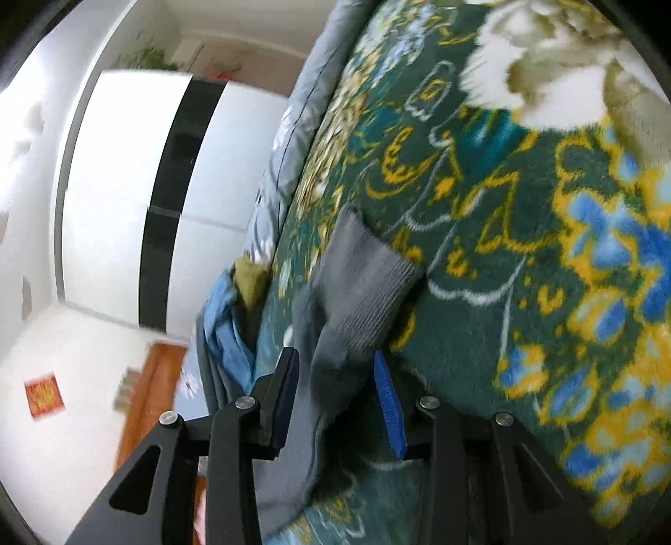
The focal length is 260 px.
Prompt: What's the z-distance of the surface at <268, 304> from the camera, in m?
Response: The camera is 0.494 m from the surface at <268, 304>.

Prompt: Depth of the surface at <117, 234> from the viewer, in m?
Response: About 1.479 m from the camera.

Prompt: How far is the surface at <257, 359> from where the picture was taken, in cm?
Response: Looks like 50.1 cm.

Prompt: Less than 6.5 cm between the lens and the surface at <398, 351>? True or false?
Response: false

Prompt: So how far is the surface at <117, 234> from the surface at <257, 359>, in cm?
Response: Best guess: 194.7 cm.

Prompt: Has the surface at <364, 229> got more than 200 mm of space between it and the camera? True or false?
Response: false

